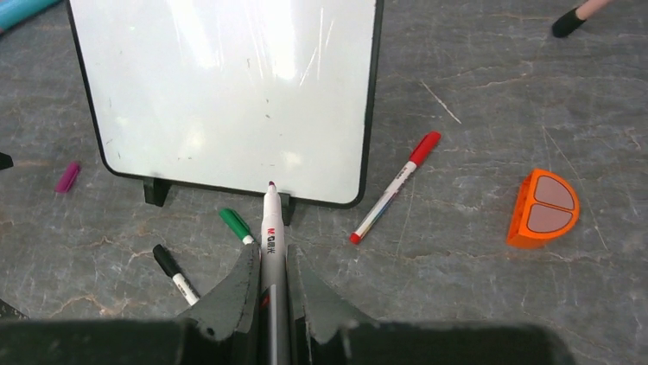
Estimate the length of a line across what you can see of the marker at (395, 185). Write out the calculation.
True span ≈ 14.1 cm
Opposite edges: (353, 242), (436, 131)
Span in the image = √((436 - 353)² + (242 - 131)²) = 139 px
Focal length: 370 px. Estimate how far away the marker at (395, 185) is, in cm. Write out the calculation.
Depth = focal length · true span / span in the image = 370 · 14.1 / 139 = 37.5 cm
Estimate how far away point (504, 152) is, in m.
0.361
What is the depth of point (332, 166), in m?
0.336
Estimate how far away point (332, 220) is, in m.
0.373
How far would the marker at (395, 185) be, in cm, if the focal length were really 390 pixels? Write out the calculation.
Depth = focal length · true span / span in the image = 390 · 14.1 / 139 = 39.6 cm
